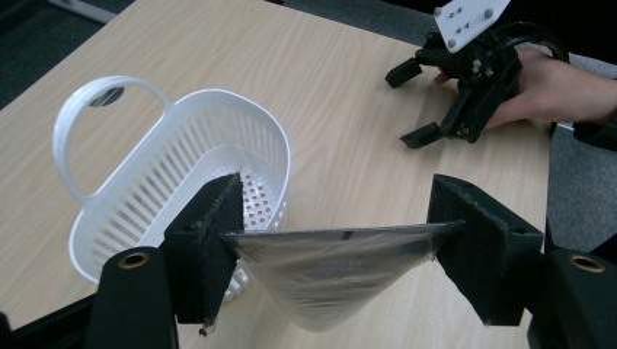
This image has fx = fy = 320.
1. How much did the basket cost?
Can't tell from the photo.
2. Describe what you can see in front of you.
A white plastic basket with slotted sides and a looped handle sits on a light wood-grain table. My black gripper jaws hold a greyish, plastic-looking packet stretched between them. On the far right, a person's hand is at another black gripper device resting near the table's edge.
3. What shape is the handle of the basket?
A rounded loop.
4. is the white slotted basket seen at <181, 141> behind pixel <101, 114> depth-wise
No.
